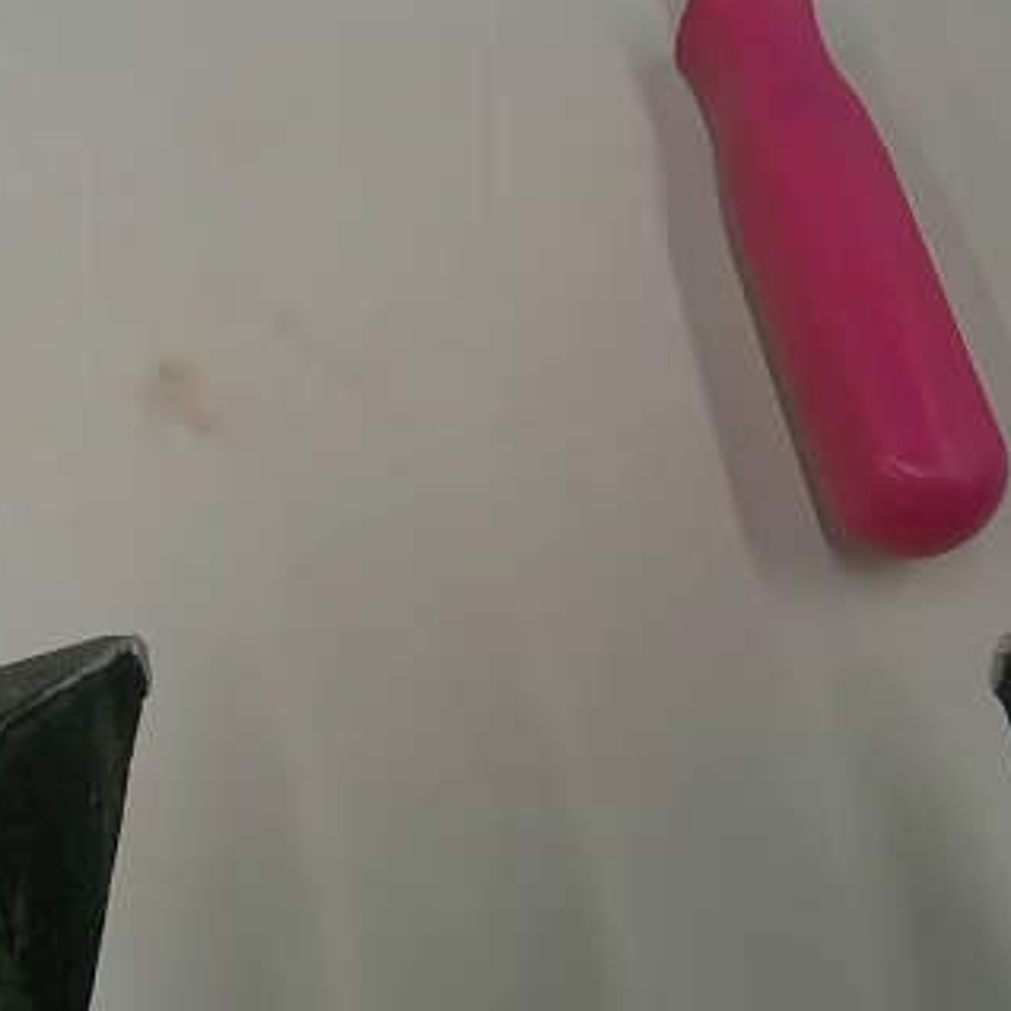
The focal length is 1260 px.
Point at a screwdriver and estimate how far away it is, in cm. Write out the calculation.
Location: (821, 297)
Opposite edges: (720, 196), (882, 137)
Span in the image = √((882 - 720)² + (196 - 137)²) = 172 px
Physical span ≈ 2.3 cm
Distance from the camera = focal length · physical span / span in the image = 1260 · 2.3 / 172 = 16.8 cm
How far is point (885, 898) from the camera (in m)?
0.154
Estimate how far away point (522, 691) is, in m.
0.160
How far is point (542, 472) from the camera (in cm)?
17.0
